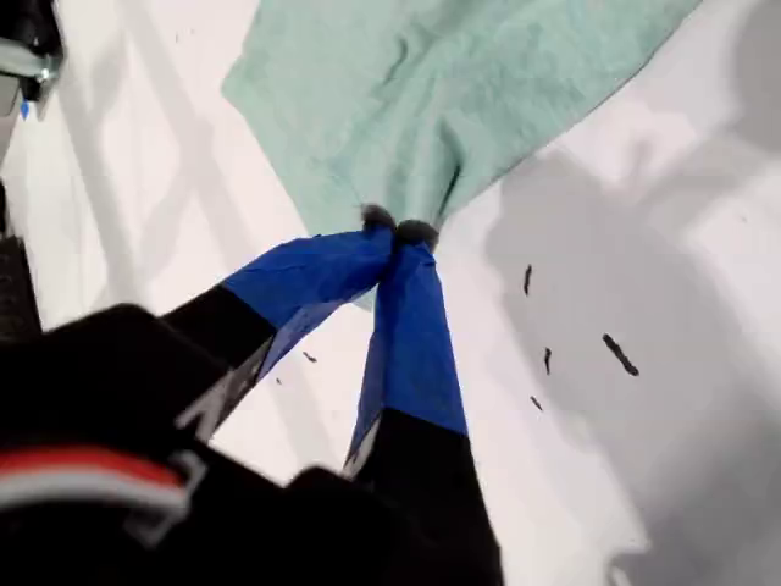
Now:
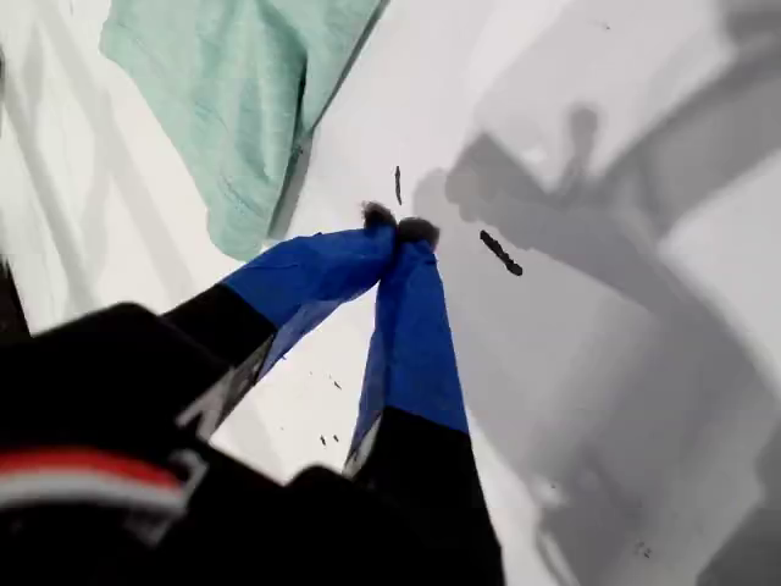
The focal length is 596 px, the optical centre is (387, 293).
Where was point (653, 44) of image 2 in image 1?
out of view
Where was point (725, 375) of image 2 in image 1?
out of view
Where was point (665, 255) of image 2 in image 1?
out of view
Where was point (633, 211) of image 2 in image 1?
out of view
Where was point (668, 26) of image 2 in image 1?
out of view
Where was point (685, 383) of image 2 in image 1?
out of view
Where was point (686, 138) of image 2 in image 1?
out of view
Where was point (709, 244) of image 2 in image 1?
out of view
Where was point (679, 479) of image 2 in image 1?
out of view
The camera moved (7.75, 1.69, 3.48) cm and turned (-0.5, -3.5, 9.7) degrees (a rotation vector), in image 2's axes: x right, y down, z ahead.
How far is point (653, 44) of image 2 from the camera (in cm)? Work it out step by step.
Match in image 1: out of view, so can't triangulate
Estimated depth ≈ 12.0 cm
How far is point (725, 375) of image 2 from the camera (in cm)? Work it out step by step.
Match in image 1: out of view, so can't triangulate
Estimated depth ≈ 12.0 cm
